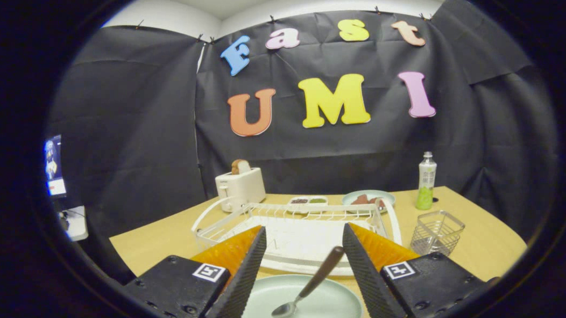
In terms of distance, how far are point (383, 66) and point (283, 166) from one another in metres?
0.857

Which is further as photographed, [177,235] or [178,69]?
[178,69]

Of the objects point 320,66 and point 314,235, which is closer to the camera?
point 314,235

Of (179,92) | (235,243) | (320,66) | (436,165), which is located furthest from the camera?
(179,92)

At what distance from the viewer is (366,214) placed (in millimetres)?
449

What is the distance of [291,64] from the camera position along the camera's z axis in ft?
2.838

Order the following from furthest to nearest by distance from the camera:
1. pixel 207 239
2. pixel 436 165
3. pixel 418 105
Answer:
pixel 418 105 → pixel 436 165 → pixel 207 239

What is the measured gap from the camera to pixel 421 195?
16.50 inches

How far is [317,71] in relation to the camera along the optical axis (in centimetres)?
82.4

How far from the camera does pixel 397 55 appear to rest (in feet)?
2.090

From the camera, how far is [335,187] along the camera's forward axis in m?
0.857

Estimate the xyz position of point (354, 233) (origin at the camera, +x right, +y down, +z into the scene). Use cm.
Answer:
(5.7, 7.1, 12.1)

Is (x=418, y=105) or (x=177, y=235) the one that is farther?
(x=418, y=105)

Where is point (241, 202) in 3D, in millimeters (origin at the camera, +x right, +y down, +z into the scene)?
(-154, 178, 598)

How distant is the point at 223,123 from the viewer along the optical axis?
1026 millimetres

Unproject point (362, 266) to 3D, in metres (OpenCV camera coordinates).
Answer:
(0.048, 0.079, 0.080)

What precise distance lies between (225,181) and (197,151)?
64.4cm

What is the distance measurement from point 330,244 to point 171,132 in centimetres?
106.6

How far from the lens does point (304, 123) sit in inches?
34.72

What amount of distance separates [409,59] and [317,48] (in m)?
0.551

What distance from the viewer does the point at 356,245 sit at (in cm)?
10.4

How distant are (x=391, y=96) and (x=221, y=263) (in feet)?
3.153

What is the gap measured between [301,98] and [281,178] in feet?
1.673
